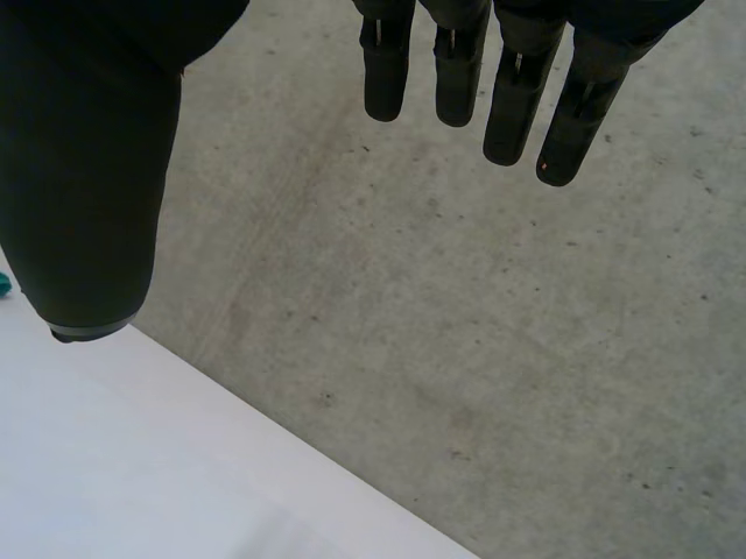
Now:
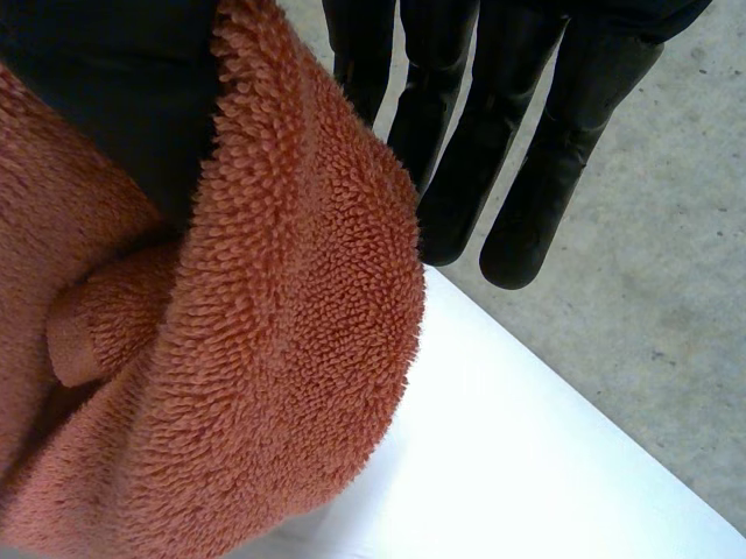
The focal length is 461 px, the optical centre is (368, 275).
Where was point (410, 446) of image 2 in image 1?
out of view
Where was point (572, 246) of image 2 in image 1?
[369, 367]
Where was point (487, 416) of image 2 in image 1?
out of view
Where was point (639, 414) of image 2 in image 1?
[452, 512]
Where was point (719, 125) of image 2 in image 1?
[458, 256]
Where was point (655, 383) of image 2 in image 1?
[458, 480]
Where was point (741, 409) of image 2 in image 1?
[524, 488]
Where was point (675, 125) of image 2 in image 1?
[428, 257]
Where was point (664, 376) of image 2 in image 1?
[464, 472]
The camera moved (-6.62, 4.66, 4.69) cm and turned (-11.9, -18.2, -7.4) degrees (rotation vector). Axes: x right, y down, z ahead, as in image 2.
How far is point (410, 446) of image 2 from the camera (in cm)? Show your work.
Same point in image 1: out of view, so can't triangulate
Estimated depth ~ 33.7 cm
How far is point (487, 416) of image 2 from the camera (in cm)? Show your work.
Same point in image 1: out of view, so can't triangulate
Estimated depth ~ 43.5 cm
